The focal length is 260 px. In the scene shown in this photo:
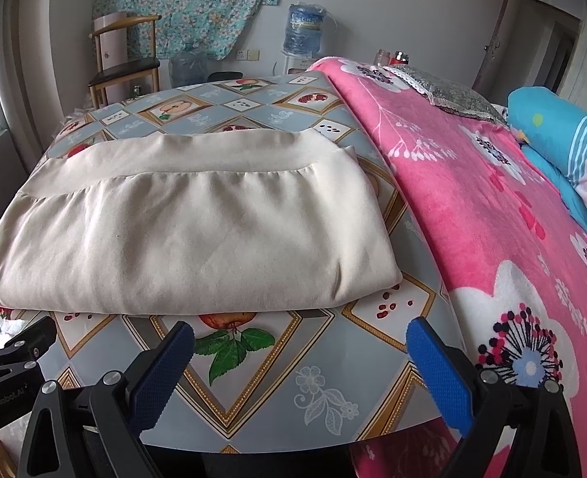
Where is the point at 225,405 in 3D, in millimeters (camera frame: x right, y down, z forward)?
(-51, 121, 160)

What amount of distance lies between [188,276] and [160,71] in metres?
2.00

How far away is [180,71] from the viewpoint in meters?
1.41

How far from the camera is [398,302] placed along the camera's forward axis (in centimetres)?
21.6

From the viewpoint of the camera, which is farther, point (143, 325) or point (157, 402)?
point (143, 325)

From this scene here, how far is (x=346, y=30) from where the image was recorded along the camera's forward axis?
1.50 m

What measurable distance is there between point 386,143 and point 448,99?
48.6 cm

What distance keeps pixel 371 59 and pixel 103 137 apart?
2.09m

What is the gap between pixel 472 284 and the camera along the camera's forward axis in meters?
0.24

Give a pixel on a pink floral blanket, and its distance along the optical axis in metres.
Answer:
(514,244), 0.268 metres

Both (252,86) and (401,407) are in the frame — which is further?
(252,86)

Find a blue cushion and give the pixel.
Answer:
(557, 138)

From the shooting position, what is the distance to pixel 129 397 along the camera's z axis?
5.6 cm

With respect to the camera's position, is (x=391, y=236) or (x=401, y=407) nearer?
(x=401, y=407)

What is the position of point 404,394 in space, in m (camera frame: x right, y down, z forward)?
(0.087, 0.122, 0.168)

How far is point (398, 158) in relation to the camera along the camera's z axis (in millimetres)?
389

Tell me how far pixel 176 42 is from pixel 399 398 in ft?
7.07

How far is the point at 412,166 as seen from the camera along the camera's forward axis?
0.37 m

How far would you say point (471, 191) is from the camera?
1.075 feet
